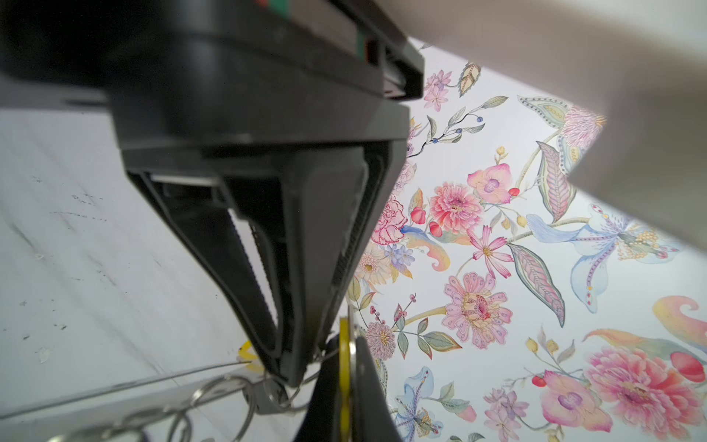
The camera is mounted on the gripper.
<question>Give me the depth of the surface at (534, 278). Round it.</question>
<answer>Approx. 20 inches</answer>
<question>Give me the depth of the surface at (412, 404). Round it.</question>
<answer>Approx. 24 inches</answer>
<question>Give me the depth of the surface at (541, 269). Round it.</question>
<answer>Approx. 20 inches</answer>
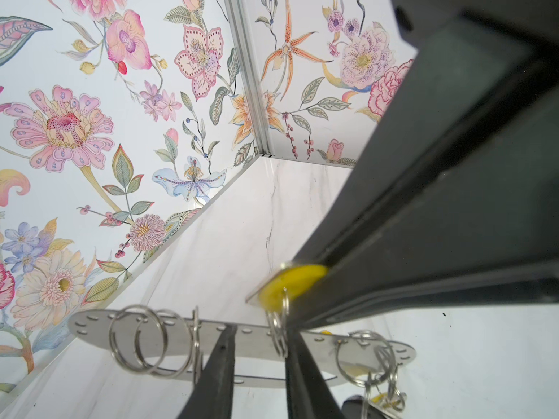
<question>Give me the depth of the surface at (490, 360). Round it.</question>
<answer>Approx. 13 inches</answer>
<question>Give me the depth of the surface at (0, 14). Round it.</question>
<answer>Approx. 12 inches</answer>
<question>Give me the depth of the surface at (215, 339). Round it.</question>
<answer>Approx. 4 inches</answer>
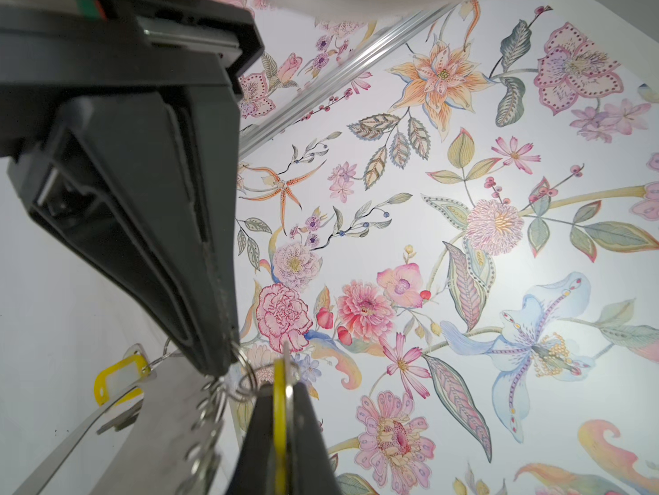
<question>Give me the depth of the surface at (242, 484). Round it.</question>
<answer>Approx. 2 inches</answer>
<question>Give me the depth of the surface at (280, 301). Round it.</question>
<answer>Approx. 28 inches</answer>
<question>Give me the depth of the surface at (497, 90). Round it.</question>
<answer>Approx. 27 inches</answer>
